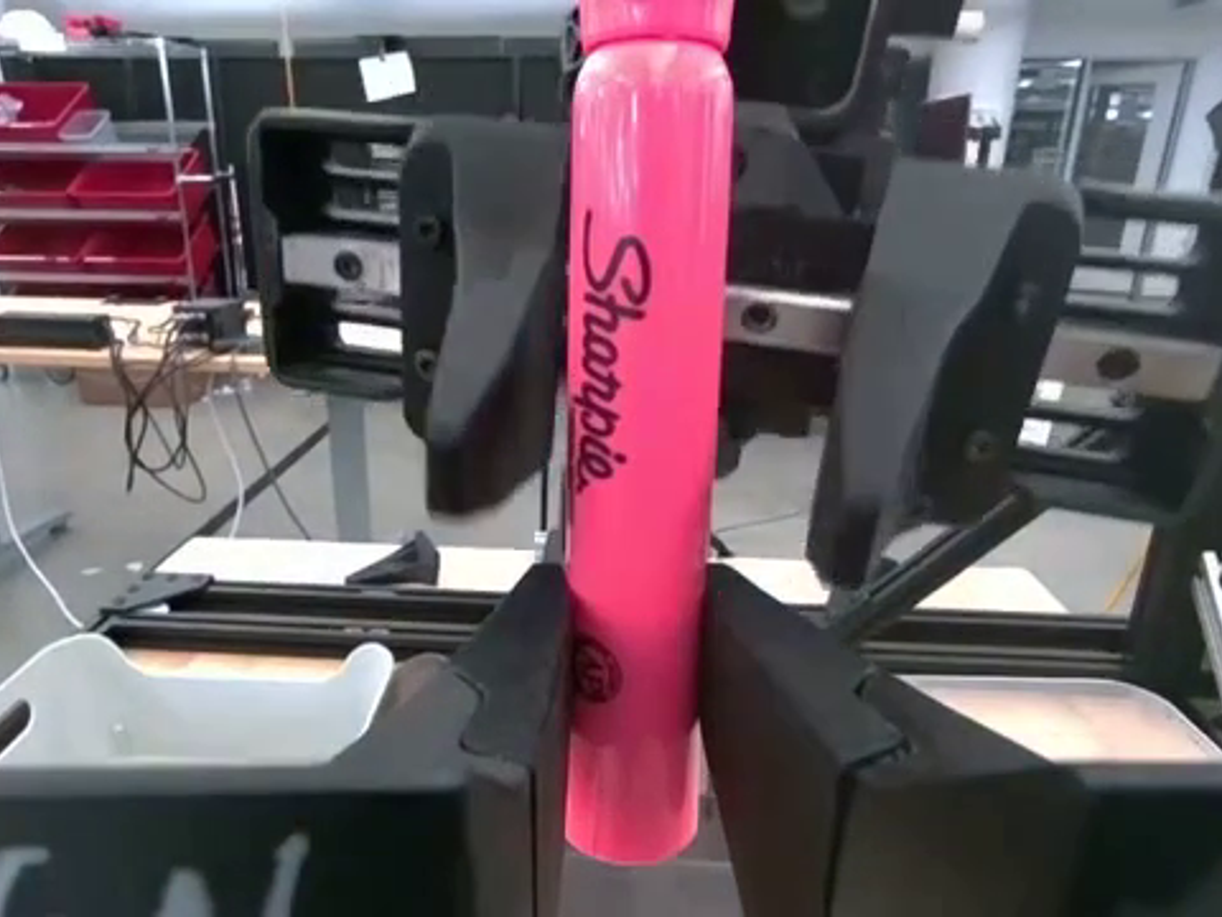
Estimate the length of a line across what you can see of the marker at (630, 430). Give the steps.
Physical size ≈ 1.6 cm
Edges: (569, 429), (716, 432)
Apparent size = √((716 − 569)² + (432 − 429)²) = 147 px
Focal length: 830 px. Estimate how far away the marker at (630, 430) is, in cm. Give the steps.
Distance from the camera = focal length × physical size / apparent size = 830 × 1.6 / 147 = 9.0 cm
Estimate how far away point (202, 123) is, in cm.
440.8
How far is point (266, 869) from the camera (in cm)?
3.5
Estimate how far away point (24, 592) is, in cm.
238.2
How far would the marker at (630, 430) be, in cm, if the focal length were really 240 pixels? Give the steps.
Distance from the camera = focal length × physical size / apparent size = 240 × 1.6 / 147 = 2.6 cm
